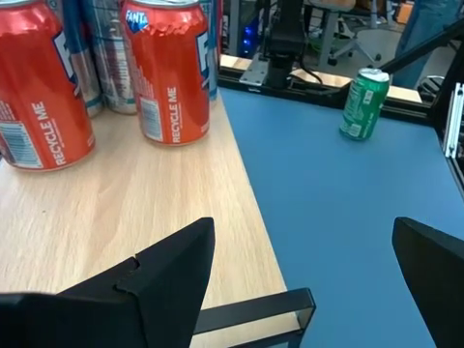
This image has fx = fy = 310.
Relative to the gripper's fingertips, the silver-and-blue can at (82, 47) is positioned 179 mm to the left, 69 mm up and 194 mm forward.
The gripper's remaining advance to be level with the red can at (19, 78) is 103 mm.
Compared with the fingertips, the red can at (19, 78) sits off to the side by 168 mm to the left.
